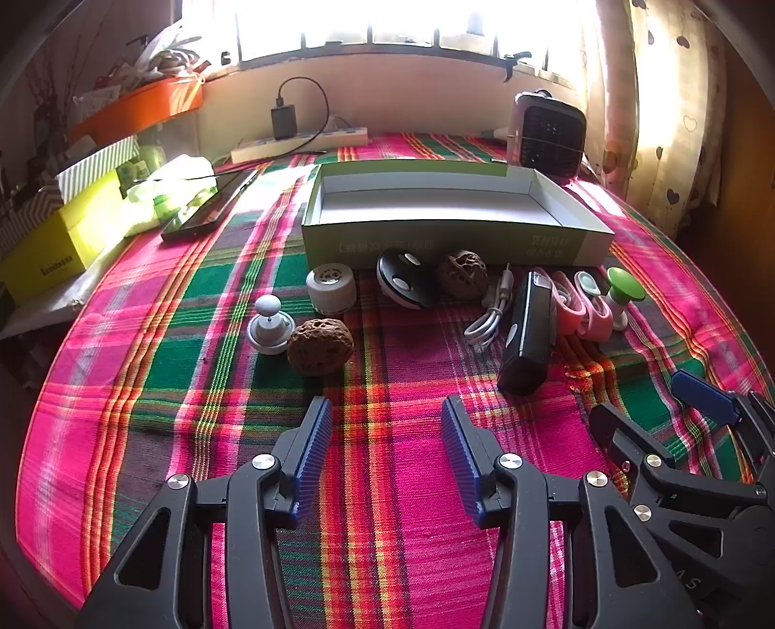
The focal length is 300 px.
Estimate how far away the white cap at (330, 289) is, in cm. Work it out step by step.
Real size ≈ 2.6 cm
Edge pixels: (308, 294), (355, 284)
Size in the image = √((355 - 308)² + (294 - 284)²) = 48 px
Depth = focal length · real size / size in the image = 300 · 2.6 / 48 = 16.2 cm
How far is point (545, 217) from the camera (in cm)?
26.4
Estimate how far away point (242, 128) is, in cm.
48.5
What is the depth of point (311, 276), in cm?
16.4
